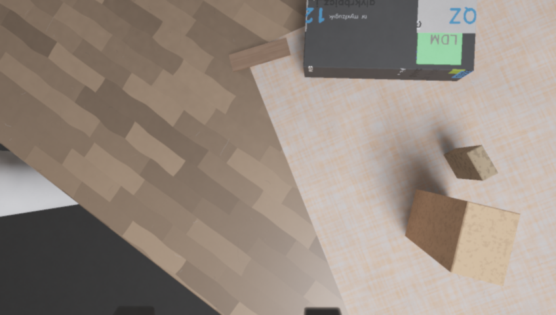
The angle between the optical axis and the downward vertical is 7 deg.
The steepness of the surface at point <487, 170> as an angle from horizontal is 0 deg.
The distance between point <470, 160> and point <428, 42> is 119 mm.
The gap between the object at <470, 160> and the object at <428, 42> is 71 mm.
